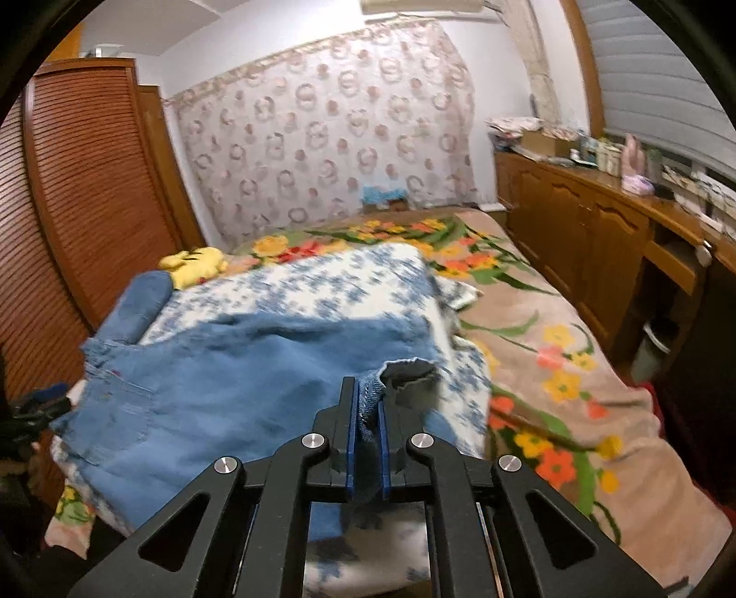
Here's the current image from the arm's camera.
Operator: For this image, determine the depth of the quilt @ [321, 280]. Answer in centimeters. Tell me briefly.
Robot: The estimated depth of the quilt @ [321, 280] from the camera is 36 cm.
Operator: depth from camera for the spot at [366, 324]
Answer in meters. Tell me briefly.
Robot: The depth of the spot at [366, 324] is 0.22 m.
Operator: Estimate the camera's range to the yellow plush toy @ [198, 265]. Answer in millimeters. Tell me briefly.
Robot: The yellow plush toy @ [198, 265] sits 1168 mm from the camera.
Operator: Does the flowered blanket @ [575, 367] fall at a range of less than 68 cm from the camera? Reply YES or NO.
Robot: YES.
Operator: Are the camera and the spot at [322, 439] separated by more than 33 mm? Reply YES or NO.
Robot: YES.
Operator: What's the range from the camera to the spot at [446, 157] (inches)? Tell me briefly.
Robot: Looking through the camera, the spot at [446, 157] is about 72 in away.
